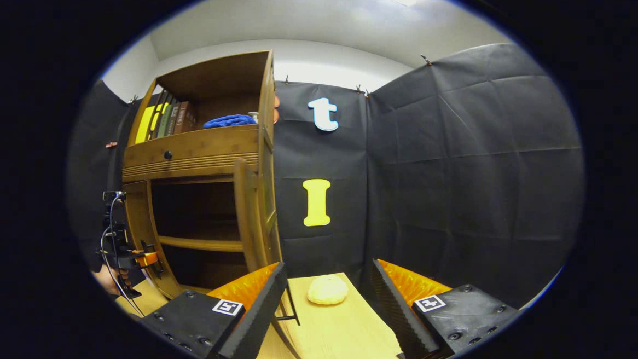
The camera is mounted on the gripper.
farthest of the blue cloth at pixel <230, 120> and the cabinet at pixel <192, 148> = blue cloth
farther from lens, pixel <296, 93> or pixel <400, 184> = pixel <296, 93>
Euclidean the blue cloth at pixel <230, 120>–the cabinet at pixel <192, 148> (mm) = 162
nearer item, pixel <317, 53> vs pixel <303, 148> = pixel <303, 148>
